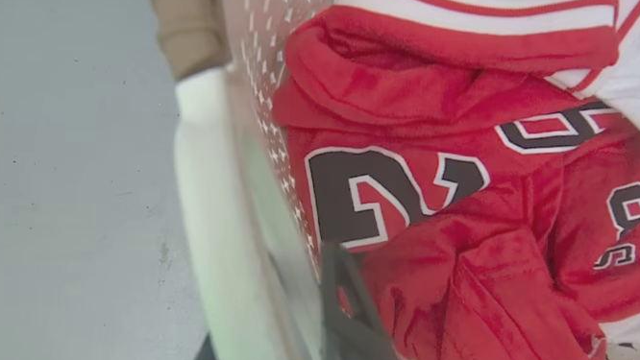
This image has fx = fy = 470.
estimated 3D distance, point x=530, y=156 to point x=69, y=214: 42.2 cm
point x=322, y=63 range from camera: 19.9 cm
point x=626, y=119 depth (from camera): 21.4 cm
